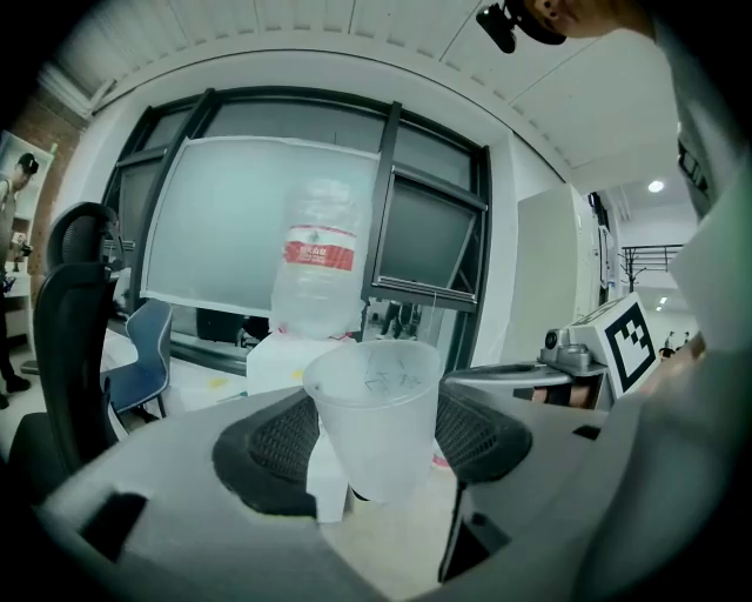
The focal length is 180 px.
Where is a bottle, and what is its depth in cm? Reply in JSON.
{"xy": [317, 301], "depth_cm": 43.2}
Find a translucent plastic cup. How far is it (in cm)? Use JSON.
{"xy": [388, 435], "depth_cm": 6.8}
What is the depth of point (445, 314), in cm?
164.5
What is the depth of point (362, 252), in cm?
49.7
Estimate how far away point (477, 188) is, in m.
1.344
